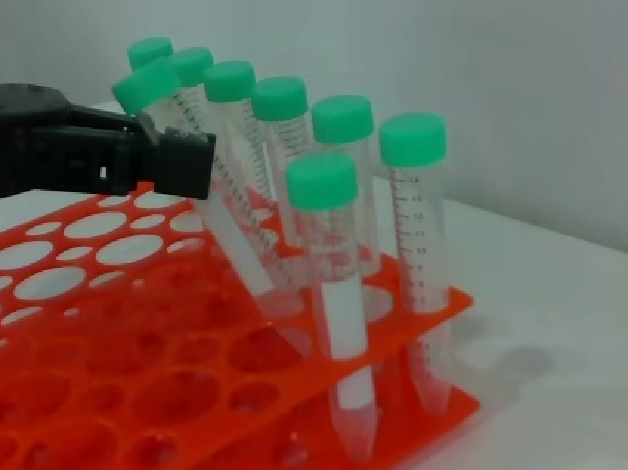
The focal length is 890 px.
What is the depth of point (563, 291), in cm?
40.1
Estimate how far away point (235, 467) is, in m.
0.314
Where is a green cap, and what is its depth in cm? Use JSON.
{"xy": [411, 138], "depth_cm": 27.4}
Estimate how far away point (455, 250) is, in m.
0.448
